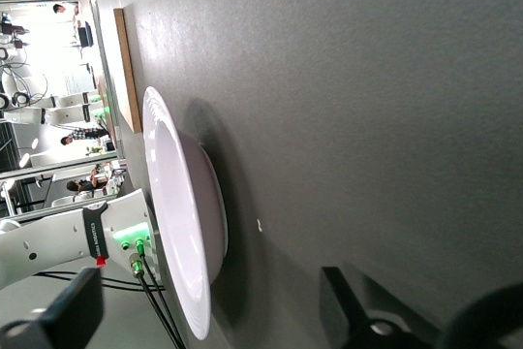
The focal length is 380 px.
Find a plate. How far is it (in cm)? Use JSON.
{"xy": [180, 202], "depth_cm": 38.8}
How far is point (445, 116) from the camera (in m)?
0.096
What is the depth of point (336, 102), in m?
0.138
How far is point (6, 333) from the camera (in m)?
0.103
